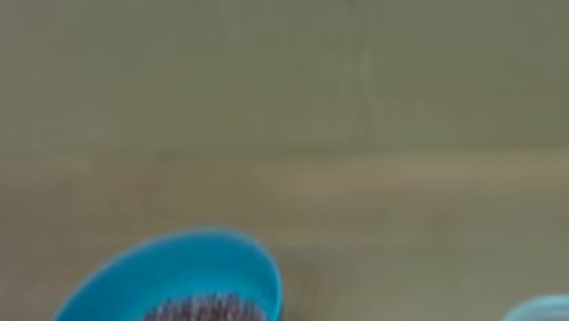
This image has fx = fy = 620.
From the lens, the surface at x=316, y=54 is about 26 in away.
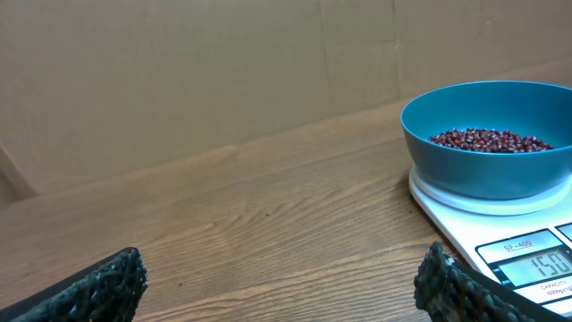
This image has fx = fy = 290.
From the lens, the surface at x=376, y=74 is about 24 in away.
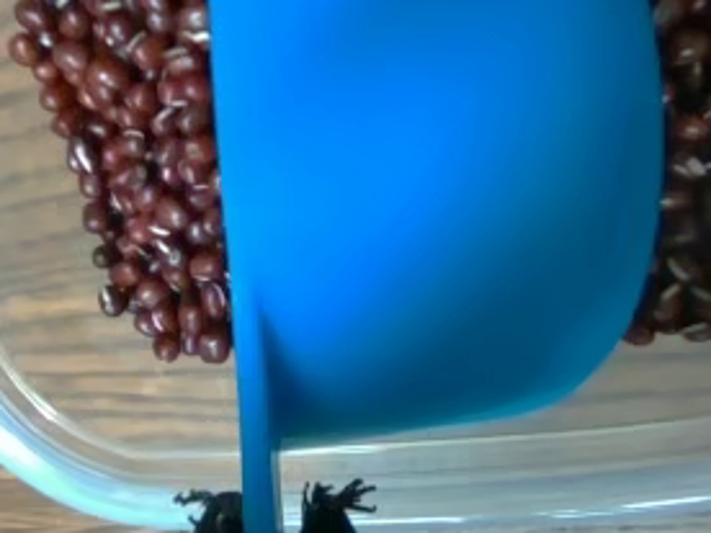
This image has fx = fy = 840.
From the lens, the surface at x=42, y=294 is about 9 in away.
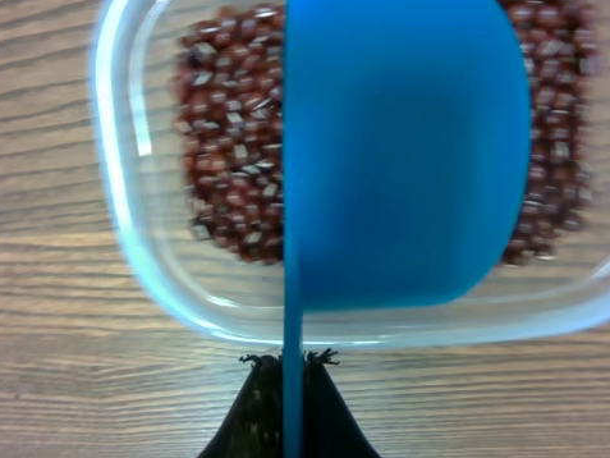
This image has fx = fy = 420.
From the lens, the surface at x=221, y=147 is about 6 in away.
